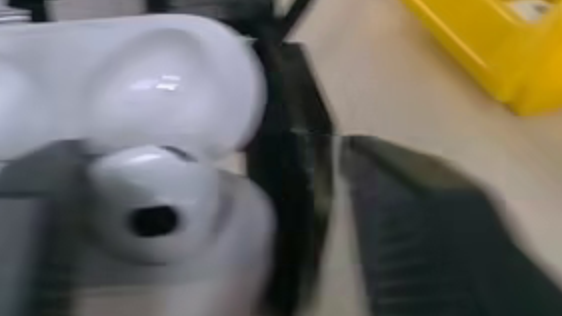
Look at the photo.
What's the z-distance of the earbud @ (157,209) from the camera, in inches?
roughly 4.0 inches
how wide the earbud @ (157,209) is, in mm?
roughly 16 millimetres
